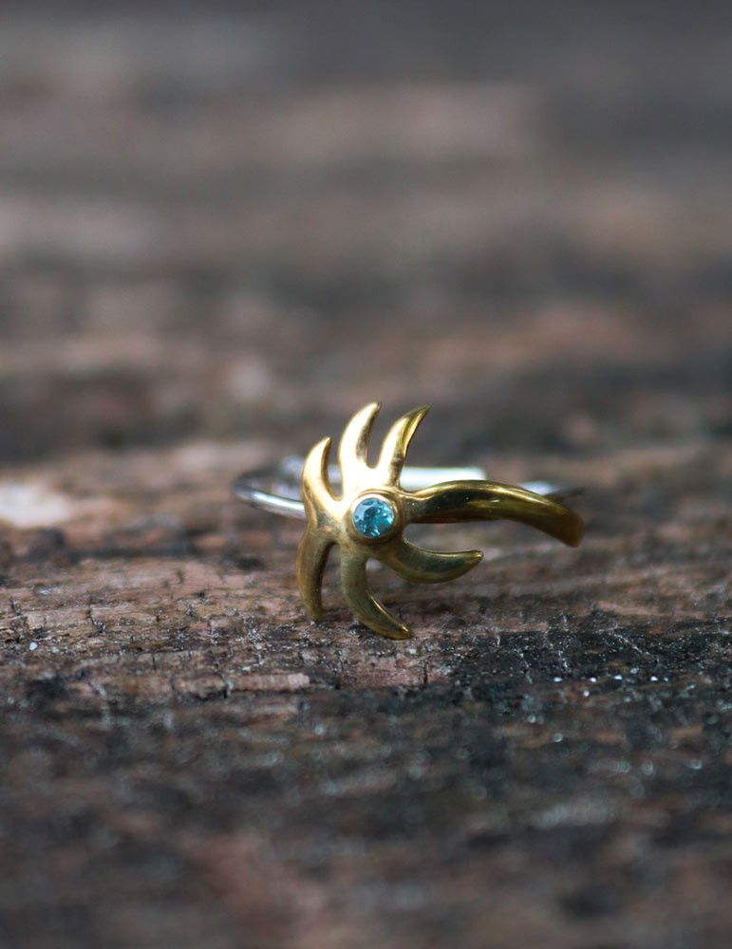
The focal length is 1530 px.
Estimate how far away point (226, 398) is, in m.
0.108
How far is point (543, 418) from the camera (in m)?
0.107
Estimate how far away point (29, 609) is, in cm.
7.9
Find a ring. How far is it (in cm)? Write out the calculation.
Pixel: (387, 511)
Edge pixels: (236, 493), (581, 519)
Span in the image = sqrt((581 - 236)**2 + (519 - 493)**2) = 346 px
Real span ~ 1.8 cm
Depth = focal length * real span / span in the image = 1530 * 1.8 / 346 = 8.0 cm
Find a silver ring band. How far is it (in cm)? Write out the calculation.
Pixel: (411, 477)
Edge pixels: (232, 486), (576, 489)
Span in the image = sqrt((576 - 232)**2 + (489 - 486)**2) = 344 px
Real span ~ 2.2 cm
Depth = focal length * real span / span in the image = 1530 * 2.2 / 344 = 9.8 cm
